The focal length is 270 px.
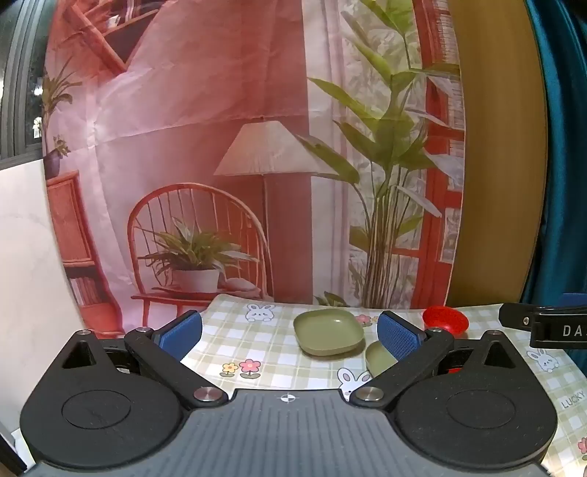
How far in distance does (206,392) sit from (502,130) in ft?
2.77

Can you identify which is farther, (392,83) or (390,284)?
(390,284)

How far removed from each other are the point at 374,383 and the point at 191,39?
728 millimetres

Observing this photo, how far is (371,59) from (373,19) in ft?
0.37

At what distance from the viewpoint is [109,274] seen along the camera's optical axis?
0.74 meters

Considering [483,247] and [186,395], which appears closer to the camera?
[186,395]

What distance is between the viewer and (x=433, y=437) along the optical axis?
41 millimetres

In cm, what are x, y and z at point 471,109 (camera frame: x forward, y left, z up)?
(53.2, -48.1, 36.4)

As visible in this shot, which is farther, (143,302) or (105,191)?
(143,302)

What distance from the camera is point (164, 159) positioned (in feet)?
1.99

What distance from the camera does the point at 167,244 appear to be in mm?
713

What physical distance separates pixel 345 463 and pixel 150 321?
0.93 m

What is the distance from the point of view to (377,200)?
62.7 centimetres

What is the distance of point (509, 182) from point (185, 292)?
3.348ft

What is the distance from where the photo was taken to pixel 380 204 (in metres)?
0.63

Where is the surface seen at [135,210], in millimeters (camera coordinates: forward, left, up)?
(664, 416, 101)

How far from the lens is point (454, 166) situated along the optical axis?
0.57 m

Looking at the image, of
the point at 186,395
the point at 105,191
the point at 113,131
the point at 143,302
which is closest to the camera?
the point at 186,395

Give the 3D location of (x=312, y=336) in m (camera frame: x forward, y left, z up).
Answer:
(0.597, -0.054, -0.200)

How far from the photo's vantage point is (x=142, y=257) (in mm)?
728

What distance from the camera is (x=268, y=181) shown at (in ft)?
2.05

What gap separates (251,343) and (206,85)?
0.60m

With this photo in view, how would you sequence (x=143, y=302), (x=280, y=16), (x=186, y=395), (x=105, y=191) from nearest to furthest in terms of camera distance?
(x=186, y=395) → (x=280, y=16) → (x=105, y=191) → (x=143, y=302)
